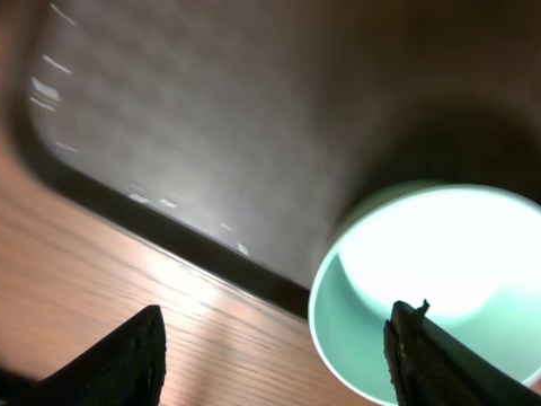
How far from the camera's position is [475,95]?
0.177 meters

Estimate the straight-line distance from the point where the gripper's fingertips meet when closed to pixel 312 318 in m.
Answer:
0.078

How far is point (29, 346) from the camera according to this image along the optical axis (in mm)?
250

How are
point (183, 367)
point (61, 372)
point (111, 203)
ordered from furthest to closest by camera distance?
point (183, 367), point (111, 203), point (61, 372)

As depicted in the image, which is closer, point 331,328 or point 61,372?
point 61,372

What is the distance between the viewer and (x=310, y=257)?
211 millimetres

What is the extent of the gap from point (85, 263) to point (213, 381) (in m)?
0.116

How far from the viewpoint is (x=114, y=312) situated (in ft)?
0.772

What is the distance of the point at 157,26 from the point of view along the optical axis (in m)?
0.177

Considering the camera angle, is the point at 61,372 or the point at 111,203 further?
the point at 111,203

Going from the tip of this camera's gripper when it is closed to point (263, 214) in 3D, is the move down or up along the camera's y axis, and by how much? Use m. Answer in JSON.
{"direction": "up", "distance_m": 0.028}

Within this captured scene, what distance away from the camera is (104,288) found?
0.753 feet

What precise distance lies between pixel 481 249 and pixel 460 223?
0.067ft

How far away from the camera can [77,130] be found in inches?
7.72

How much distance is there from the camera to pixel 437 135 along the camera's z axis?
184 mm

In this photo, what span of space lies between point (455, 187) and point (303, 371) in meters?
0.159

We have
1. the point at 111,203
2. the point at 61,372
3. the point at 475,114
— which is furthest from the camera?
the point at 111,203

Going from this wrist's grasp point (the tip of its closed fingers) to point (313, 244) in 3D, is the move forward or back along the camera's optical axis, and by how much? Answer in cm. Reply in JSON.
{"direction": "forward", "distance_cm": 11.3}

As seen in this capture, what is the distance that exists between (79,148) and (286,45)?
0.124 metres

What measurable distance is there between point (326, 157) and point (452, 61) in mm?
75

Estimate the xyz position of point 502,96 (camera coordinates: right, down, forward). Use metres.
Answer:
(0.113, -0.052, 0.177)

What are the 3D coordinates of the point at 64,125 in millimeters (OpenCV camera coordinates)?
(-111, -42, 196)

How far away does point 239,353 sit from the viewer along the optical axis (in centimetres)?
23.9

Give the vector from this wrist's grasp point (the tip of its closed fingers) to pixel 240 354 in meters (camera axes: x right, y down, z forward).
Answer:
(-0.019, 0.065, 0.144)

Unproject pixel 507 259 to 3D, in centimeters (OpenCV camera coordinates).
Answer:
(12.9, 3.1, 19.7)

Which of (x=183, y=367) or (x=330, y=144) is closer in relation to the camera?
(x=330, y=144)

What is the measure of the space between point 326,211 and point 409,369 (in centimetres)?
13.2
